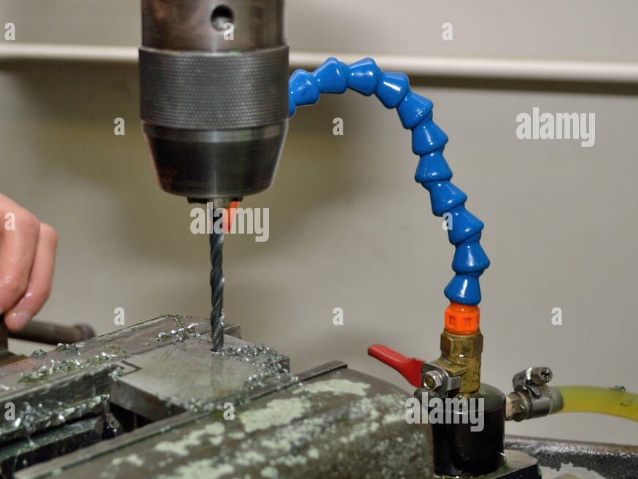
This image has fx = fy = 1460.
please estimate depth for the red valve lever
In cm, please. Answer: Approx. 65.2 centimetres.
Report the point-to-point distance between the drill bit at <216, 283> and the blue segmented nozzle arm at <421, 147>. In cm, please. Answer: Approx. 11.6 centimetres.
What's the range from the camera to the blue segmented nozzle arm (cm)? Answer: Approx. 60.5 centimetres.
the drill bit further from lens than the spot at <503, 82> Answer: No.
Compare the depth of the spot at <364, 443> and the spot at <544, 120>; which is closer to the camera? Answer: The spot at <364, 443>.
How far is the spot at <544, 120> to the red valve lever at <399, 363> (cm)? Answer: Approx. 26.9 centimetres.
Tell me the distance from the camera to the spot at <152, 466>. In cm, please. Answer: Approx. 48.2 centimetres.
